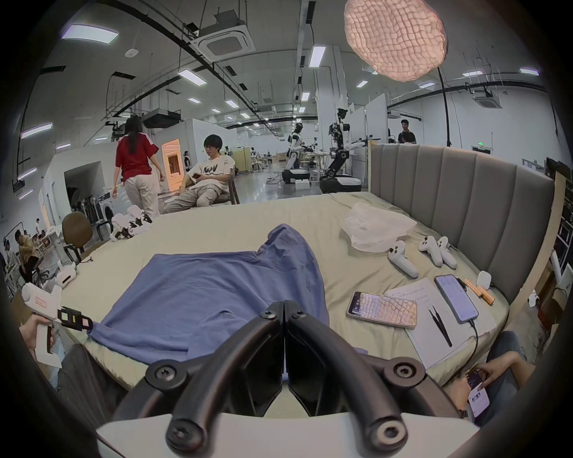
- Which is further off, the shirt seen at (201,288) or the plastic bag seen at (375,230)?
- the plastic bag
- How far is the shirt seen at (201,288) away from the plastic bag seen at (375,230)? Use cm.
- 56.6 cm
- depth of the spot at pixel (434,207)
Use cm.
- 52.7 cm
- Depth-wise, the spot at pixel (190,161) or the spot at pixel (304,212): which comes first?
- the spot at pixel (304,212)
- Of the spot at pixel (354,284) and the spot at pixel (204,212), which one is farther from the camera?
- the spot at pixel (204,212)
